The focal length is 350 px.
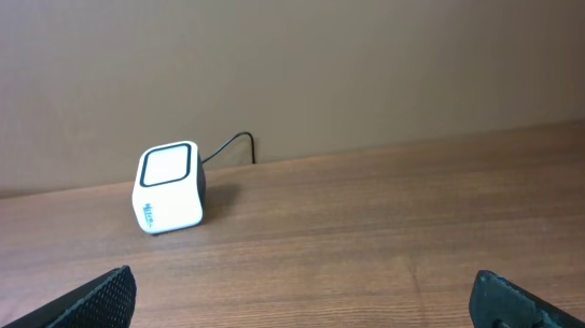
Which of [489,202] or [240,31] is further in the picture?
[240,31]

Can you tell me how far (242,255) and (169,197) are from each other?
137 mm

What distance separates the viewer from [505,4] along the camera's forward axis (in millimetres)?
511

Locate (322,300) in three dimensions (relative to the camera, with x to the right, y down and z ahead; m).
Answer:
(0.029, 0.130, 0.334)

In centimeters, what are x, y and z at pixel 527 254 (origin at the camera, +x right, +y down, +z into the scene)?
(23.4, 9.0, 33.9)

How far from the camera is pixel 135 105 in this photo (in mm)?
624

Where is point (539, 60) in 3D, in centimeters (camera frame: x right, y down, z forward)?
(40.0, -16.7, 54.6)

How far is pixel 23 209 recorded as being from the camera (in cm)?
65.5

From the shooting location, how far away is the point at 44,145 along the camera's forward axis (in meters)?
0.672

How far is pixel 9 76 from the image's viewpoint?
0.613 m

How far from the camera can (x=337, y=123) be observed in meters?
0.616

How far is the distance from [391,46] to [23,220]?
688 millimetres

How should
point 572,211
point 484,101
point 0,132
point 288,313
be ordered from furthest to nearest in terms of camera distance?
point 0,132 > point 484,101 > point 572,211 > point 288,313

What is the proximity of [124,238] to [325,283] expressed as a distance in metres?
0.309

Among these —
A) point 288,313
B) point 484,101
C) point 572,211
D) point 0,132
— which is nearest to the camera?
point 288,313

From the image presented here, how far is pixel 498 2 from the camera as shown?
1.677 feet

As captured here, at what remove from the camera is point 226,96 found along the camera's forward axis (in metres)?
0.605

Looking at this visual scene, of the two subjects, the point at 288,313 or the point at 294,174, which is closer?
the point at 288,313

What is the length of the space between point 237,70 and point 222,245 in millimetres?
295

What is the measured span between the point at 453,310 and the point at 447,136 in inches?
15.32

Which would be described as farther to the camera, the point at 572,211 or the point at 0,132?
the point at 0,132

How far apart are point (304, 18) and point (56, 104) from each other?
466mm

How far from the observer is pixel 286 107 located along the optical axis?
1.995 feet
